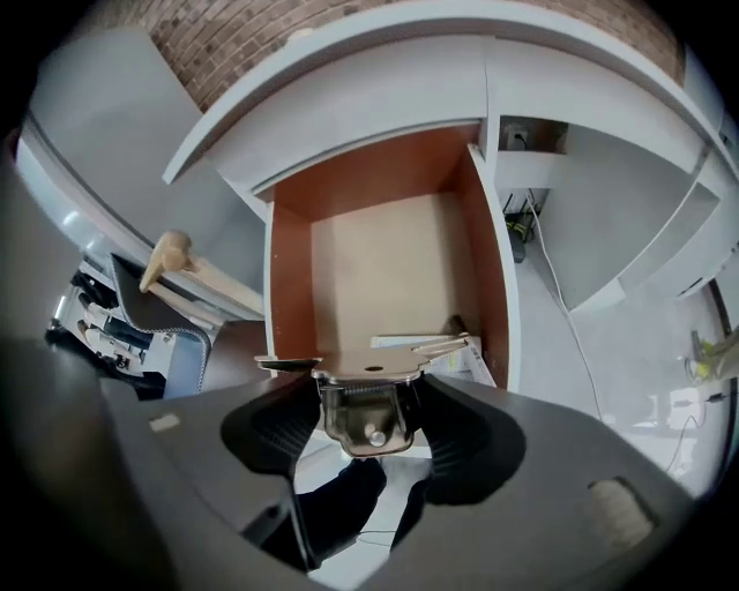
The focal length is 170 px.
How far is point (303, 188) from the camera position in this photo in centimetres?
21.2

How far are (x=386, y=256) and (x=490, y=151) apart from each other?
19.2cm

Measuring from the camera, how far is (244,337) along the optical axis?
39.1 centimetres

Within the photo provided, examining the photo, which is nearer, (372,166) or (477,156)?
(477,156)

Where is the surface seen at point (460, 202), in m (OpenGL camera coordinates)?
(0.140, 0.136, -0.233)

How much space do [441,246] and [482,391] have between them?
0.22 meters

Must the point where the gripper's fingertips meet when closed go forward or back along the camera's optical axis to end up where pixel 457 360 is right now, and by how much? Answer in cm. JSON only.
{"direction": "forward", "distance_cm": 9.7}

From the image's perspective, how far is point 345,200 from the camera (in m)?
0.26

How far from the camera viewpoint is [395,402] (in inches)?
2.87

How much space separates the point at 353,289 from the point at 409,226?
0.436 feet

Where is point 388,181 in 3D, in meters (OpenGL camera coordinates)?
(0.027, 0.151, -0.217)

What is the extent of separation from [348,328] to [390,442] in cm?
21.9

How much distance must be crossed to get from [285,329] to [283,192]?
19.6 centimetres

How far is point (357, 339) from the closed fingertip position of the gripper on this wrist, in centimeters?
17.2

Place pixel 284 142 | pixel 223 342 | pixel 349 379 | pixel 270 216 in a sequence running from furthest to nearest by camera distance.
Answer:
pixel 223 342 → pixel 270 216 → pixel 284 142 → pixel 349 379

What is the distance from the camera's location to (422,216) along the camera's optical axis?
9.91 inches

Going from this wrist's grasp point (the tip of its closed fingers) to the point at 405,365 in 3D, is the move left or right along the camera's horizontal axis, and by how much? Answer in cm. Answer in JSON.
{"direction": "right", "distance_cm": 2.7}

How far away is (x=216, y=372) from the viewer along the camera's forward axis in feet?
1.22

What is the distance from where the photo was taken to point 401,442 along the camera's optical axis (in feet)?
0.22

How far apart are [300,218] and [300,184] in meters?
0.09

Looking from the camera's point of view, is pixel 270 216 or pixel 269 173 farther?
pixel 270 216

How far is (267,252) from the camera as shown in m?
0.22

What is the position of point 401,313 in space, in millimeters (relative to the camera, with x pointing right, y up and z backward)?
(49, -34, -257)

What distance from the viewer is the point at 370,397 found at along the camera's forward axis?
74mm

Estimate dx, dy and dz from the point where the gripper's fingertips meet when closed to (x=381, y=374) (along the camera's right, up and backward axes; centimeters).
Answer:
(1.3, 1.3, 2.9)

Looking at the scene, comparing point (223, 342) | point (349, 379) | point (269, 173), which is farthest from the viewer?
point (223, 342)
